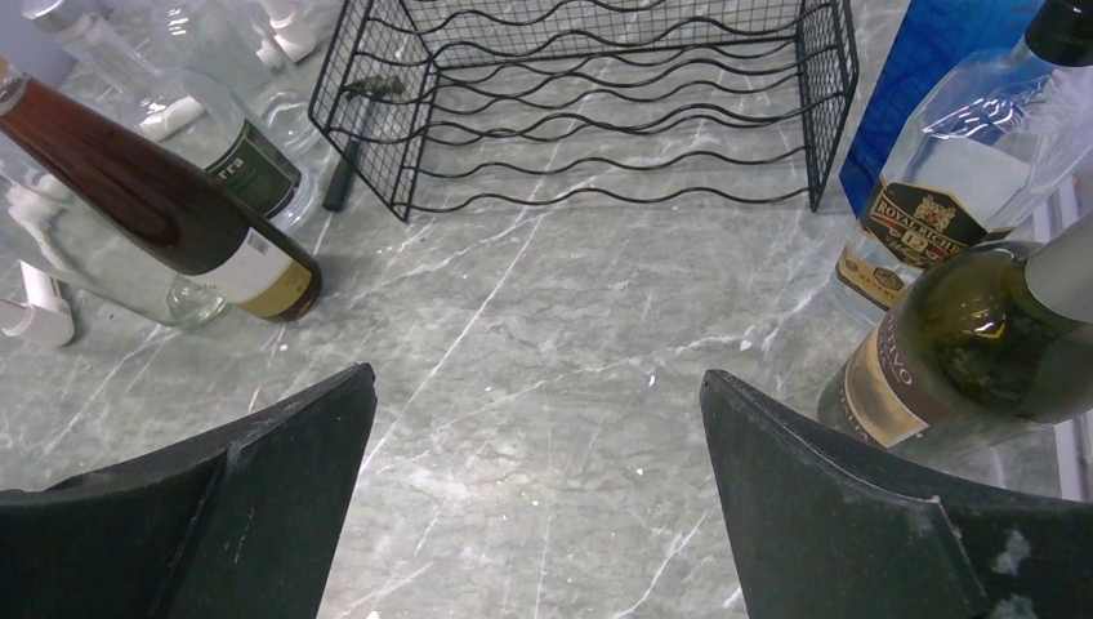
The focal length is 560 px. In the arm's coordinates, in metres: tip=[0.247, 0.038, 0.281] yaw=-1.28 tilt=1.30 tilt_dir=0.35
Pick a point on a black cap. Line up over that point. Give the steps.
Black cap: at (1060, 29)
Where the gripper would land: (635, 491)
Gap right in the image: about 0.183 m
Gap up in the image: about 0.131 m
Image right, in the arm's axes = (cos(yaw), sin(yaw)) = (cos(-1.28), sin(-1.28)) = (0.287, -0.958)
Image up, in the arm's axes = (-sin(yaw), cos(yaw)) = (0.958, 0.287)
Move = gap right * image right + gap up * image up = 0.183 * (0.287, -0.958) + 0.131 * (0.958, 0.287) = (0.178, -0.138) m
Target = tip + move = (0.247, 0.038) + (0.178, -0.138) = (0.425, -0.100) m
Distance to move = sqrt(0.178^2 + (-0.138)^2) = 0.225 m
Already lined up (within 0.02 m)? 0.225 >= 0.02, so no
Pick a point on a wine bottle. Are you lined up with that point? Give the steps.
Wine bottle: at (187, 222)
Where the gripper would land: (635, 491)
Gap right in the image: about -0.292 m
Gap up in the image: about 0.170 m
Image right, in the arm's axes = (cos(yaw), sin(yaw)) = (cos(-1.28), sin(-1.28)) = (0.287, -0.958)
Image up, in the arm's axes = (-sin(yaw), cos(yaw)) = (0.958, 0.287)
Move = gap right * image right + gap up * image up = -0.292 * (0.287, -0.958) + 0.170 * (0.958, 0.287) = (0.079, 0.329) m
Target = tip + move = (0.247, 0.038) + (0.079, 0.329) = (0.326, 0.367) m
Distance to move = sqrt(0.079^2 + 0.329^2) = 0.338 m
Lined up (within 0.02 m)? 0.338 >= 0.02, so no
